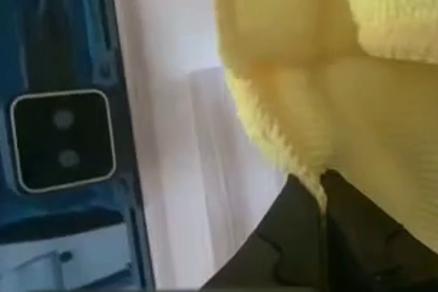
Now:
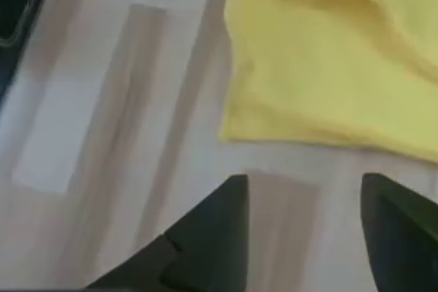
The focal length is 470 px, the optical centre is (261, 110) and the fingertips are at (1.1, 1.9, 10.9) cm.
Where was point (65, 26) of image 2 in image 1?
[152, 118]
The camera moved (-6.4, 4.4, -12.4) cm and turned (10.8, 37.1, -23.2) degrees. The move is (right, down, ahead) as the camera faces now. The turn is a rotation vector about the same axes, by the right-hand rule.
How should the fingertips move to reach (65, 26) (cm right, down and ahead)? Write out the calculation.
In image 1: (152, 118)
Lens distortion: small
Corrected for the turn = (152, 118) rotated by (-10.8, -37.1, 23.2) degrees = (-310, 83)
Shift in x = -310 - 65 = -375 px
Pixels from centre = -310 - 261 = -571 px
Depth = (focal length * move right - pixels from centre * move ahead) / shift = (470 * (-6.4) - (-571) * (-12.4)) / (-375) = (-3008 - 7080.4) / (-375) = -10088.4 / (-375) = 26.9 cm
Right of the camera = (x - centre x) * depth / focal length = (65 - 261) * 26.9 / 470 = -11.2 cm
Down from the camera = (y - centre y) * depth / focal length = (26 - 110) * 26.9 / 470 = -4.8 cm
From the fingertips = (right, down, depth) - fingertips = (-11.2, -4.8, 26.9) - (1.1, 1.9, 10.9) = (-12.3, -6.7, 16.0) cm
Between the fingers? no
